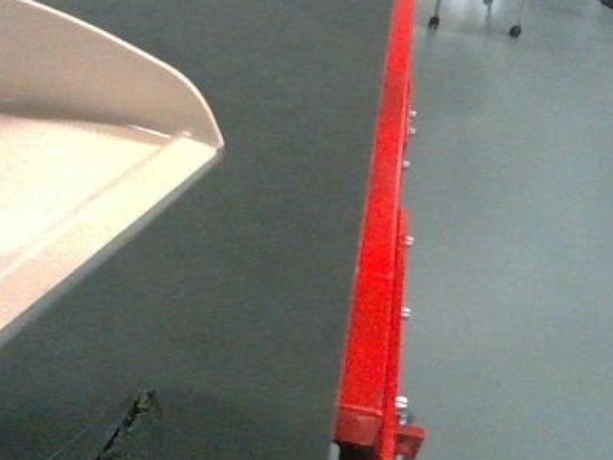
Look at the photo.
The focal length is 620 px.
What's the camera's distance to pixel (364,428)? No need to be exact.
Roughly 15 inches.

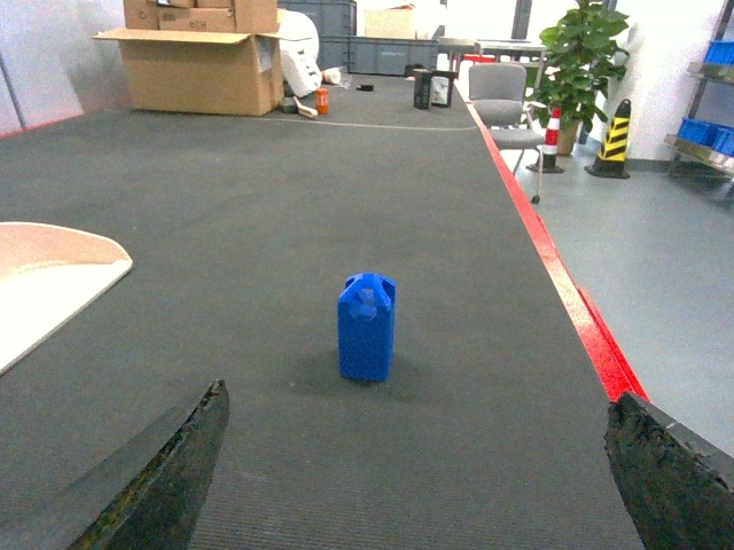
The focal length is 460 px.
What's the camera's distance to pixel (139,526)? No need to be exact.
Roughly 3 inches.

